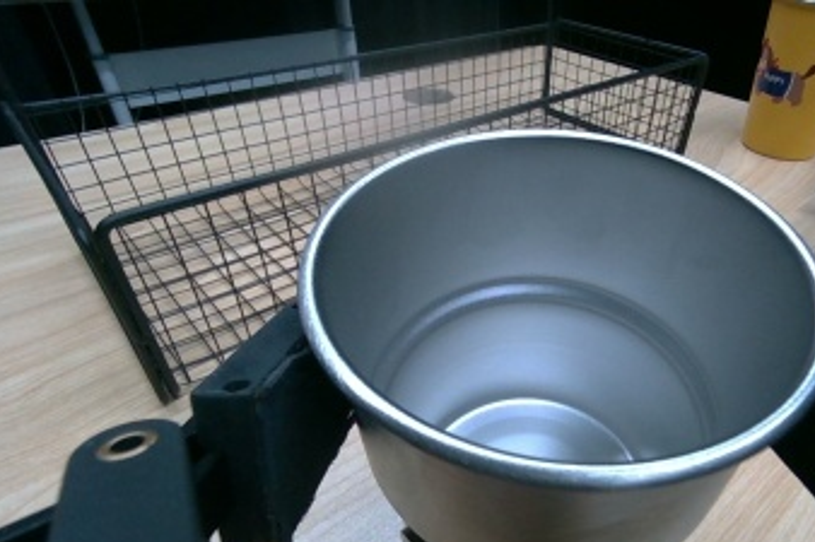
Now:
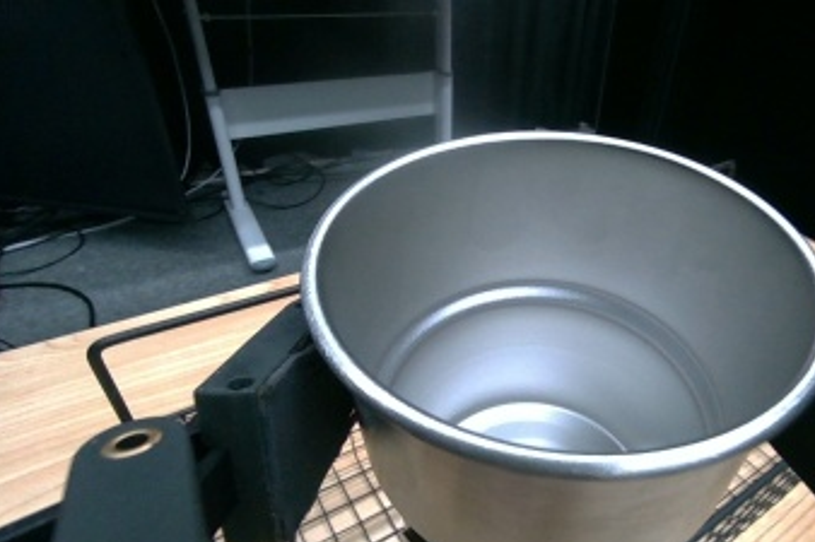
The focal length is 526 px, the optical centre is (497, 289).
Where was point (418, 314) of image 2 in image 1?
moved
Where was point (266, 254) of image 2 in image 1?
hidden
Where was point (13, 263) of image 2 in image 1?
out of view
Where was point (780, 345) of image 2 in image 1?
on the gripper
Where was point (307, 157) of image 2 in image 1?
hidden
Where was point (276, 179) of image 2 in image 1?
hidden
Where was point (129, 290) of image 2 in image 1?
hidden
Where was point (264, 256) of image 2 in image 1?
hidden
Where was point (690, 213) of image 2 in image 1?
moved
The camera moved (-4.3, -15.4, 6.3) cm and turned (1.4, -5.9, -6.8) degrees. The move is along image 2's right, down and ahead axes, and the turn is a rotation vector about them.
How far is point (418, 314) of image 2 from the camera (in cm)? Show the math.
Match in image 1: it moved, so can't triangulate
Estimated depth ≈ 10.8 cm
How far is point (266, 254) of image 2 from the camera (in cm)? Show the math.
Match in image 1: hidden, so can't triangulate
Estimated depth ≈ 145.2 cm
